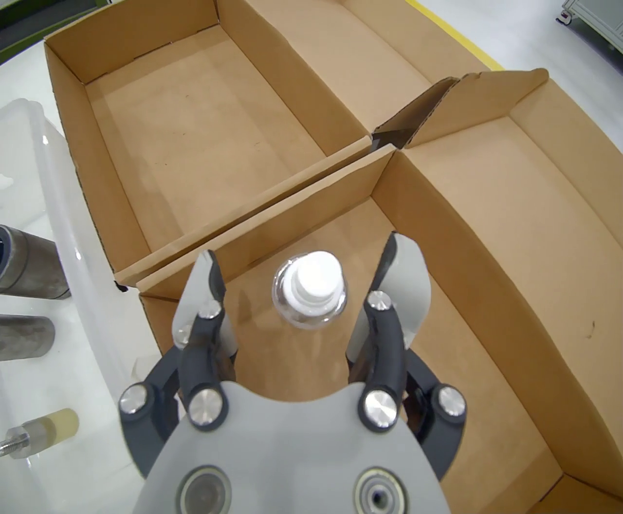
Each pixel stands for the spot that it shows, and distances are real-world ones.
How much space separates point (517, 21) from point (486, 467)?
93.79 inches

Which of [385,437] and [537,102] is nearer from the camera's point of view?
[385,437]

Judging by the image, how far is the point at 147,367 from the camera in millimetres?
123

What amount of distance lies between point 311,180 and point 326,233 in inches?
2.64

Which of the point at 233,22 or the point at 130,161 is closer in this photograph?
the point at 130,161

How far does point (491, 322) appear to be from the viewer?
178 millimetres

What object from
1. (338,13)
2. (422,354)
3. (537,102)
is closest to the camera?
(422,354)

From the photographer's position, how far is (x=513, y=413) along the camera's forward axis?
18.1 cm

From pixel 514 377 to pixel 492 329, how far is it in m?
0.049

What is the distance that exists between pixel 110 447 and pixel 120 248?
169 millimetres

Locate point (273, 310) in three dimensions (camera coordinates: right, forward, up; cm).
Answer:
(-2.8, 20.5, -5.8)

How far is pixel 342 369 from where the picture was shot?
19.2cm

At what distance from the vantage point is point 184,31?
295 millimetres

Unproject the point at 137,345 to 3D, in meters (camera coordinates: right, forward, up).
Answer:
(-0.094, 0.126, -0.056)

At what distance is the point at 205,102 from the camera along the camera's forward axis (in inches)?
10.61

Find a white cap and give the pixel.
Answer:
[309, 290]

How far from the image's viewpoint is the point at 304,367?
0.192m

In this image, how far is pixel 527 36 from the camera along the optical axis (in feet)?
4.156
